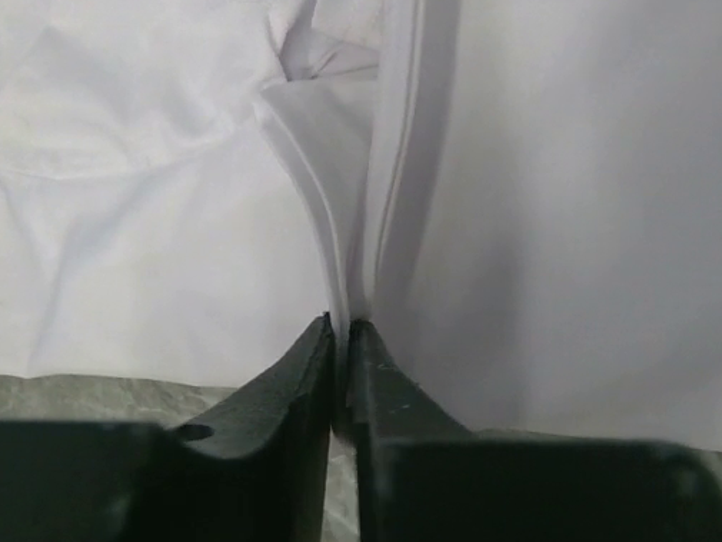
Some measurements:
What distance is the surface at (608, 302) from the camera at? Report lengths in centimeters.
about 15.9 cm
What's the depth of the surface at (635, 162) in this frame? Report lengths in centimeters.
about 15.6 cm
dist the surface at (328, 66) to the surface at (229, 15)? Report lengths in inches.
about 2.8 in
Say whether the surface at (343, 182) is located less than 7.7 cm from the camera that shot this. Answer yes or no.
no
